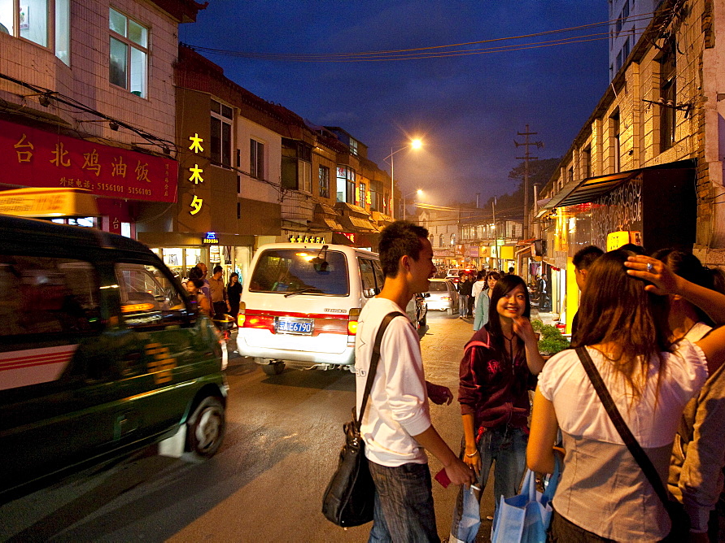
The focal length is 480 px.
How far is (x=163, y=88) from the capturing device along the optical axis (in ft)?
44.0

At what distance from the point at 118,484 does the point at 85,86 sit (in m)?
9.73

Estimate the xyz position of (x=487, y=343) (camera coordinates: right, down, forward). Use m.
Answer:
(0.81, 0.46, 3.08)

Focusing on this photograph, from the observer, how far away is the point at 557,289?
647 inches

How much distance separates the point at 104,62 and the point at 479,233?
7063cm

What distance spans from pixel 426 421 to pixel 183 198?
13.0m

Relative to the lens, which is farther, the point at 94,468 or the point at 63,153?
the point at 63,153

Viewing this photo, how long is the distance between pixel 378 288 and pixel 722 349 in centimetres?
659

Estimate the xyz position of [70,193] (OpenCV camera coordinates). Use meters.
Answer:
(-3.47, -0.92, 5.82)

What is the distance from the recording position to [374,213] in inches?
1240

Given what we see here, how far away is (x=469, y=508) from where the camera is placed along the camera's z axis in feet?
7.99

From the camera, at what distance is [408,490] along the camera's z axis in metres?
2.20

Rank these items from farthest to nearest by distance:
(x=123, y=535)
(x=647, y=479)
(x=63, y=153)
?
(x=63, y=153) → (x=123, y=535) → (x=647, y=479)

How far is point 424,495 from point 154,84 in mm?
13764

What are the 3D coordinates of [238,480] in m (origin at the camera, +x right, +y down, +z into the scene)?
(-1.12, 1.89, 4.39)

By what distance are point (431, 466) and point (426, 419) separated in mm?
3025

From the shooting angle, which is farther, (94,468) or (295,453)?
(295,453)

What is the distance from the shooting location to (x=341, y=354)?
6.91 metres

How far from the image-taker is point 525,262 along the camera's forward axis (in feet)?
127

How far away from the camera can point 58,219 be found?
647cm

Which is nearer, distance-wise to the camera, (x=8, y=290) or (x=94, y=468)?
(x=8, y=290)

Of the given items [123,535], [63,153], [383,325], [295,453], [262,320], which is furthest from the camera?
[63,153]

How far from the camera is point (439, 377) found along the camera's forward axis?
8753 millimetres
